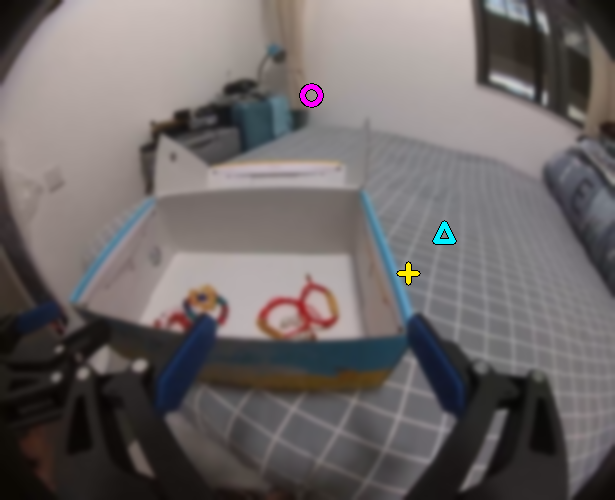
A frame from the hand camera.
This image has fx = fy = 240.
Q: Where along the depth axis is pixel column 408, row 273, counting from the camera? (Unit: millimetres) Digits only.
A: 357
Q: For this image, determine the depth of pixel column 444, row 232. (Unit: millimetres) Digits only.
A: 471
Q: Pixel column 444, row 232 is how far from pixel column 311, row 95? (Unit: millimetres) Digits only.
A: 1213
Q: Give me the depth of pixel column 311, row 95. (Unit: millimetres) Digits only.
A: 1221
